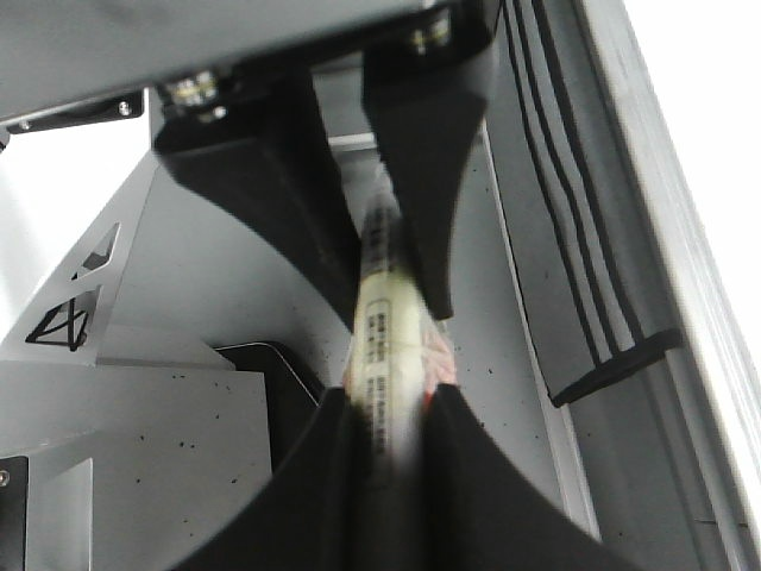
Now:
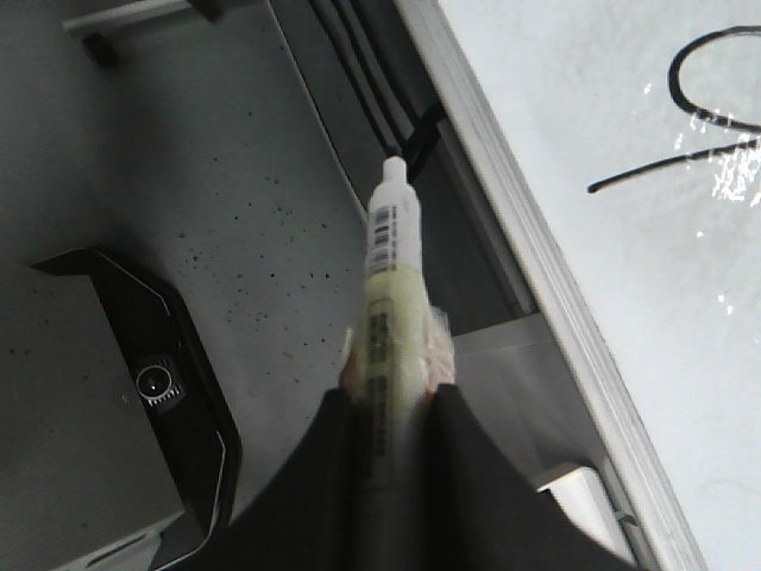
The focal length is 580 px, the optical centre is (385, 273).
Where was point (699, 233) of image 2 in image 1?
out of view
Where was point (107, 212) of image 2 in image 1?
[293, 312]
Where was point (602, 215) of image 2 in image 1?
out of view
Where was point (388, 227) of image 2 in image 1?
moved
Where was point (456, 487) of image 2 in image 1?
on the gripper
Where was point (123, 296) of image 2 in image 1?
[286, 399]
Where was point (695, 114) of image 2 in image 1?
out of view
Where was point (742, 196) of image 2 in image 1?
out of view
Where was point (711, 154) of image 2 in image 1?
out of view
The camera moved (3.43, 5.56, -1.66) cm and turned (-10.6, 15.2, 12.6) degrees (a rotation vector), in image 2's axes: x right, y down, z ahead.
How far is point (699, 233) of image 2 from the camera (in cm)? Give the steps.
In image 1: out of view, so can't triangulate
Depth ≈ 23.8 cm
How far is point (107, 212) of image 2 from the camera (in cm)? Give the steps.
In image 1: (293, 312)
Lens distortion: small
Without the rotation = (293, 312) rotated by (10.6, -15.2, -12.6) degrees = (125, 242)
Shift in y = 242 - 212 = 30 px
Pixels from centre = 242 - 273 = -31 px
Depth = (focal length * move down - pixels from centre * move ahead) / shift = (580 * 5.56 - (-31) * (-1.66)) / 30 = (3224.8 - 51.46) / 30 = 3173.34 / 30 = 105.8 cm
